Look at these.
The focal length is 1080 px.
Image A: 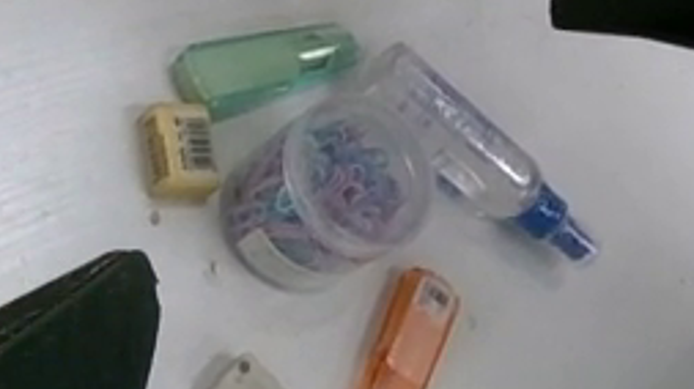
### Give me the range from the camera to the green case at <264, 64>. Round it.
~42 cm

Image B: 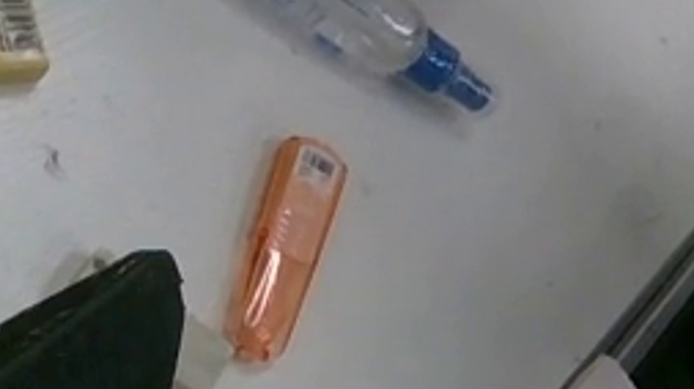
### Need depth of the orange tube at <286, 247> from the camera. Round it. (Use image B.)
~37 cm

